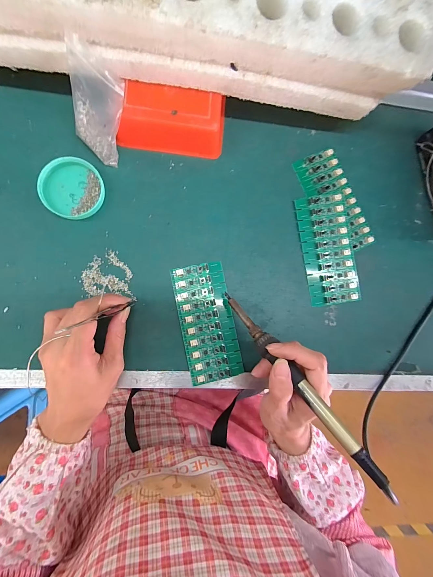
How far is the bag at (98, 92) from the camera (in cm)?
25.4
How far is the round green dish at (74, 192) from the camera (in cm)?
28.4
